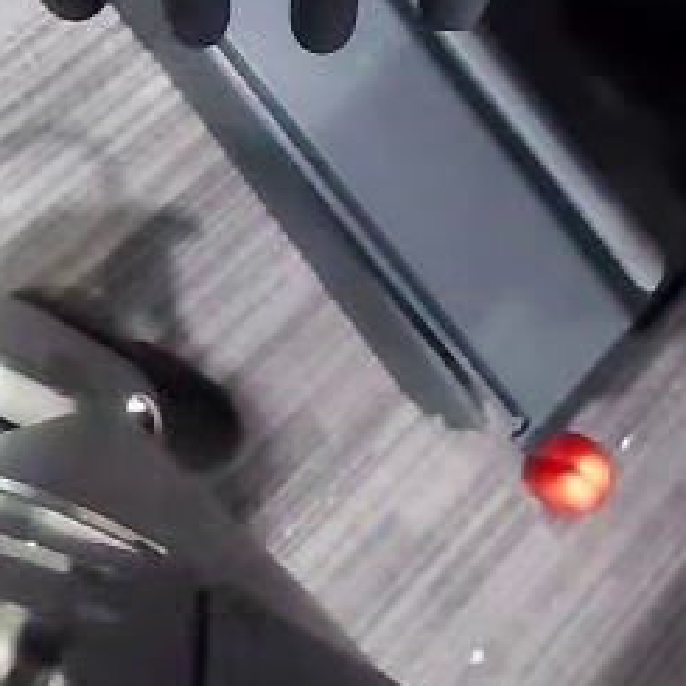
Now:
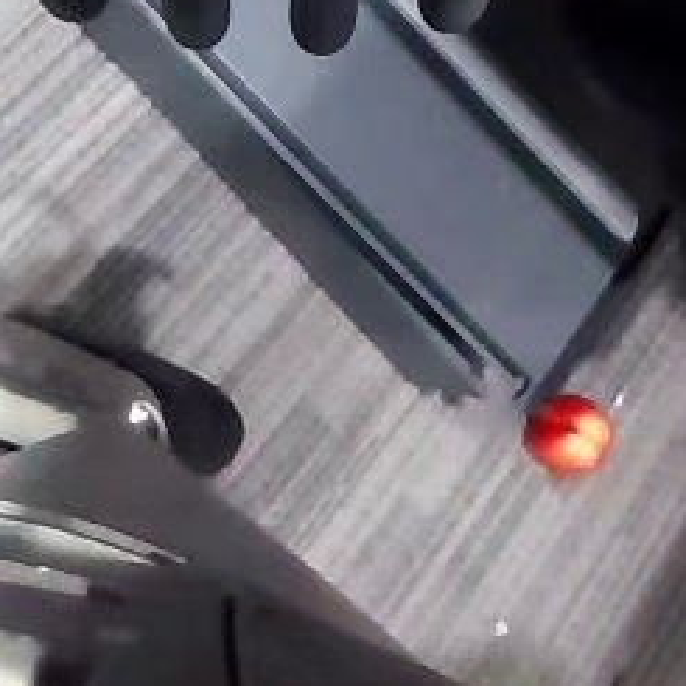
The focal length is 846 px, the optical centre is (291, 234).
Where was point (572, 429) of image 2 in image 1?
[572, 469]
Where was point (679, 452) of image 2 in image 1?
[681, 503]
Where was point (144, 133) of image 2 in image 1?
[171, 125]
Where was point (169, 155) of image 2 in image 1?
[194, 149]
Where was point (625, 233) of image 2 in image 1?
[646, 284]
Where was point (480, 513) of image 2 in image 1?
[468, 539]
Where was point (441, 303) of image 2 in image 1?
[446, 335]
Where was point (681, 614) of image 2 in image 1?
[663, 663]
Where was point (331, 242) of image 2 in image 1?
[345, 258]
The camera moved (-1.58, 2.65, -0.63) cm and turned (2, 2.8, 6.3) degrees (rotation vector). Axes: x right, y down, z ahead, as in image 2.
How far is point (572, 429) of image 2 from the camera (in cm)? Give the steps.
In image 1: (572, 469)
Lens distortion: small
Without the rotation = (572, 469) rotated by (-2, -2.8, -6.3) degrees = (555, 467)
Shift in y = 467 - 429 = 38 px
Pixels from centre = 467 - 234 = 233 px
Depth = (focal length × move down - pixels from centre × move ahead) / shift = (846 × 2.65 - 233 × (-0.63)) / 38 = (2241.9 - (-146.79)) / 38 = 2388.69 / 38 = 62.9 cm
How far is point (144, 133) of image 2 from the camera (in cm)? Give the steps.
In image 1: (171, 125)
Lens distortion: small
Without the rotation = (171, 125) rotated by (-2, -2.8, -6.3) degrees = (119, 170)
Shift in y = 170 - 133 = 37 px
Pixels from centre = 170 - 234 = -64 px
Depth = (focal length × move down - pixels from centre × move ahead) / shift = (846 × 2.65 - (-64) × (-0.63)) / 37 = (2241.9 - 40.32) / 37 = 2201.58 / 37 = 59.5 cm
